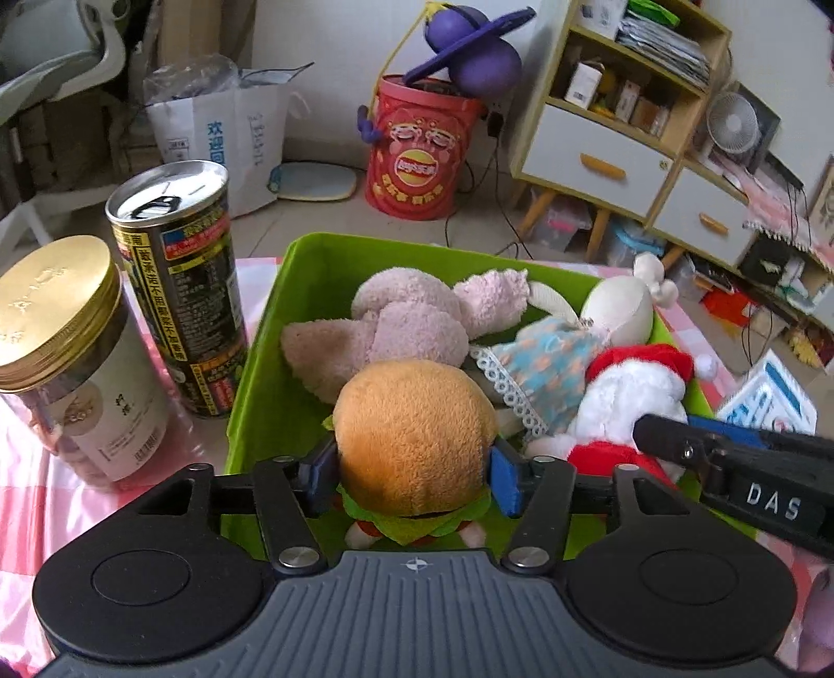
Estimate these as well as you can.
[request] Swiping on a touchscreen showing this image from the brown puff straight over to the Santa plush, would the swipe go left or right?
[reply] Right
[request] If a pan meant to centre the Santa plush went the wrong way, which edge of the view would the Santa plush drift toward, left or right?
[reply] Right
